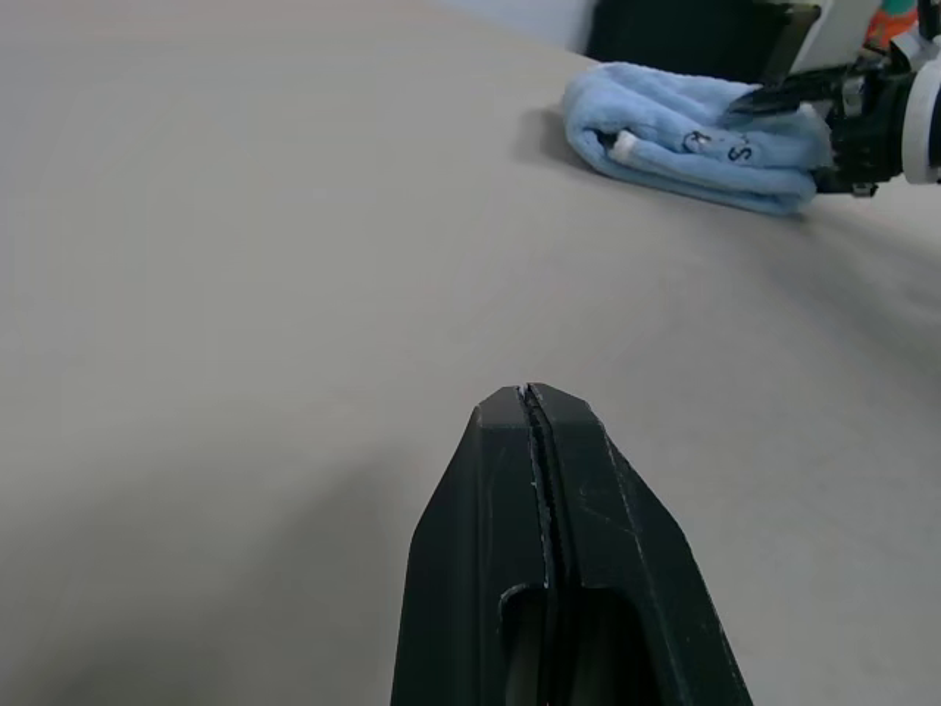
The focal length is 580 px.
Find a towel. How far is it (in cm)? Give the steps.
Location: (677, 131)
Edge pixels: (681, 193), (707, 78)
Size in pixels = √((707 − 681)² + (193 − 78)²) = 118 px
Actual size ≈ 7.8 cm
Distance from the camera = focal length × actual size ÷ size in pixels = 580 × 7.8 ÷ 118 = 38.3 cm
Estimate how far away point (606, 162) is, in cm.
37.6
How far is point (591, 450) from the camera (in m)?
0.07
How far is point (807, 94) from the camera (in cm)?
33.8
